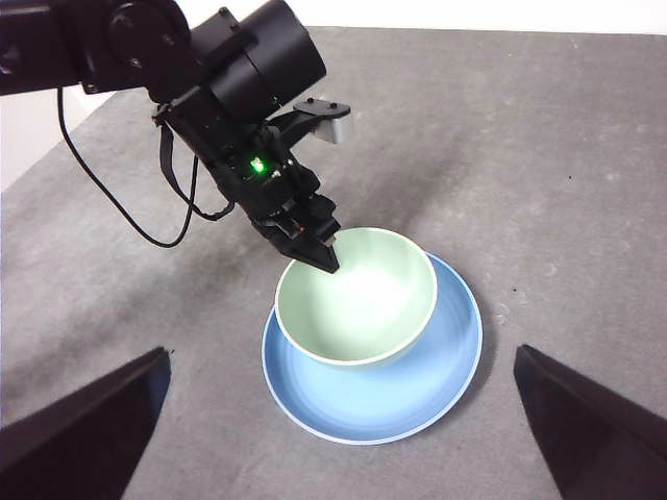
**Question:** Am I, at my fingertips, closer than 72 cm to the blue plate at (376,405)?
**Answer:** Yep

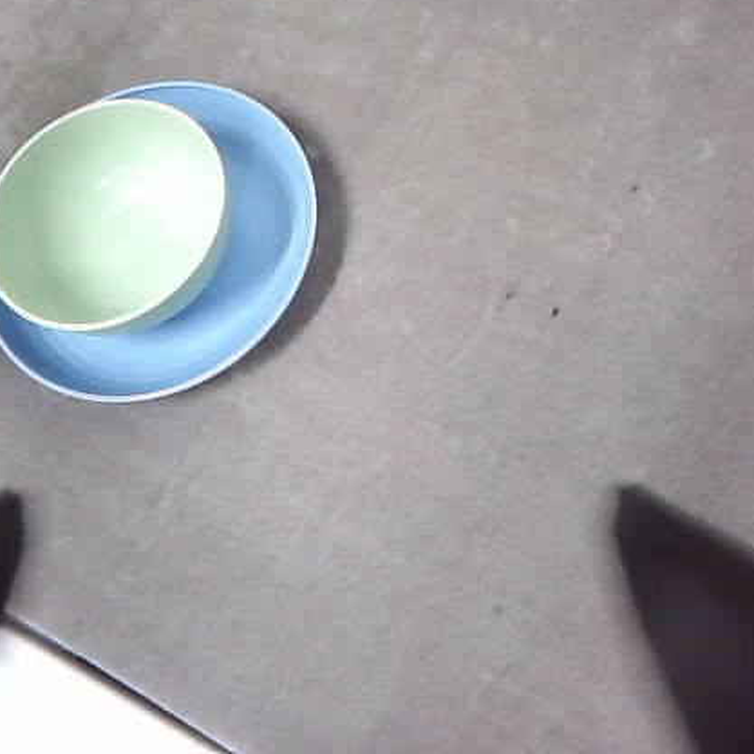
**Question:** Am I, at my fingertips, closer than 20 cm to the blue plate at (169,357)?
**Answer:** Nope

